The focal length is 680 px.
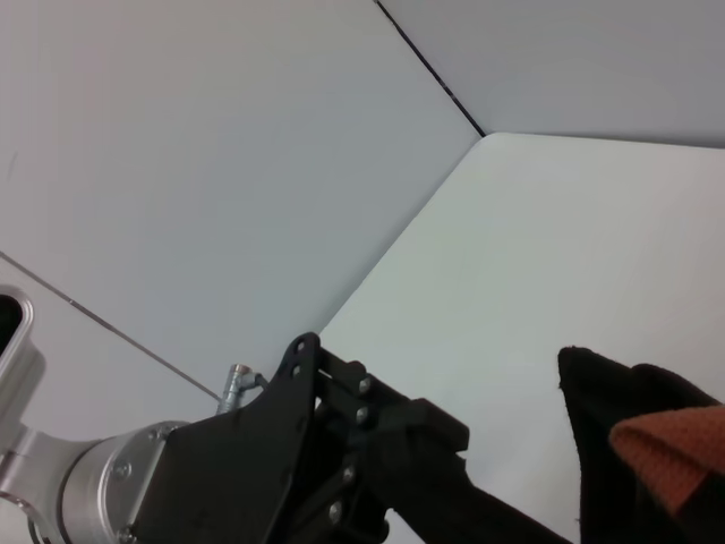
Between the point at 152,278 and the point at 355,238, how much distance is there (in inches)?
8.39

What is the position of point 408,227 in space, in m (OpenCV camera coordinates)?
(0.040, -0.050, 0.733)

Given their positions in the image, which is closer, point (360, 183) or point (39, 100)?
point (39, 100)

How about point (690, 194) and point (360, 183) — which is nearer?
point (690, 194)

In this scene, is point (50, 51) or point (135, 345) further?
point (135, 345)

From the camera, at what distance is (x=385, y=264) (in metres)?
0.715

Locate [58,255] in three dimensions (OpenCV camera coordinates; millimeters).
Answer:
(-266, -15, 591)

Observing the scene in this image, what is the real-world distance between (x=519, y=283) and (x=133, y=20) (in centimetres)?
38.4

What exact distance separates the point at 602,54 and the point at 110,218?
42.2 cm

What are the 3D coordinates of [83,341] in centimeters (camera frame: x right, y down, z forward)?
(-25.8, 6.1, 62.0)

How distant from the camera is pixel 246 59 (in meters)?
0.628

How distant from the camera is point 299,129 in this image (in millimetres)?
671

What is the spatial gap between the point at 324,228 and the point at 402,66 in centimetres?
18.5

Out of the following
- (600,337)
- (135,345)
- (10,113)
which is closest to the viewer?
(600,337)

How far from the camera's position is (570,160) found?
2.010 feet

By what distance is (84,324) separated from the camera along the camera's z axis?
24.27 inches

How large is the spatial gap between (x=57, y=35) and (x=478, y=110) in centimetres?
39.0

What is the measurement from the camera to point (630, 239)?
50.3cm

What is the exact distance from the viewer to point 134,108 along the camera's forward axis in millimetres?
591

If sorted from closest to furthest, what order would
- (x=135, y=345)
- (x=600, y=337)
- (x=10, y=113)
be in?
1. (x=600, y=337)
2. (x=10, y=113)
3. (x=135, y=345)

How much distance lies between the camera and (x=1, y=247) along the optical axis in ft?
1.859

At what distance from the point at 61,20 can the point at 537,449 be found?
0.481m

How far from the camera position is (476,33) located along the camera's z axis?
1.925ft
